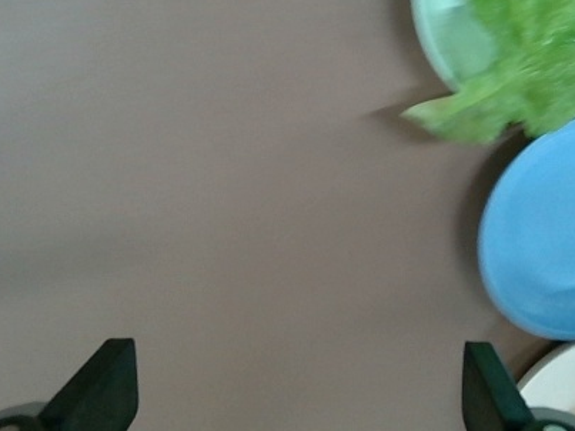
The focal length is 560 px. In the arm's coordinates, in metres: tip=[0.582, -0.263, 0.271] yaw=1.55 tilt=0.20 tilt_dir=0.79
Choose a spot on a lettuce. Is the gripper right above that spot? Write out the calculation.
Lettuce: at (521, 57)
Where the gripper would land: (269, 168)
Error right in the image ≈ 0.187 m
Error up in the image ≈ 0.079 m
Image right, in the arm's axes = (cos(yaw), sin(yaw)) = (cos(1.55), sin(1.55)) = (0.021, 1.000)
Image up, in the arm's axes = (-sin(yaw), cos(yaw)) = (-1.000, 0.021)
Move = error right × image right + error up × image up = 0.187 × (0.021, 1.000) + 0.079 × (-1.000, 0.021) = (-0.075, 0.189) m
New position = tip + move = (0.582, -0.263) + (-0.075, 0.189) = (0.507, -0.074) m
Length of the move = √((-0.075)² + 0.189²) = 0.203 m
Lined up (within 0.02 m)? 0.203 ≥ 0.02, so no
